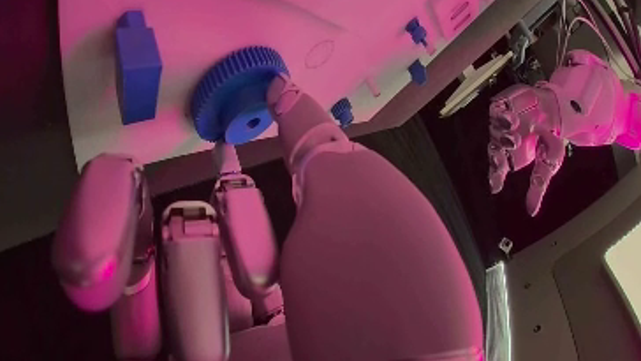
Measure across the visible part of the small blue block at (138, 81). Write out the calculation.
Physical size ≈ 3.1 cm
Edges: (138, 11), (138, 122)
Size in the image = 122 - 11 = 111 px
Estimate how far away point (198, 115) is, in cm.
10.9
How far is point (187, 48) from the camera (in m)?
0.091
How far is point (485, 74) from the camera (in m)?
1.078
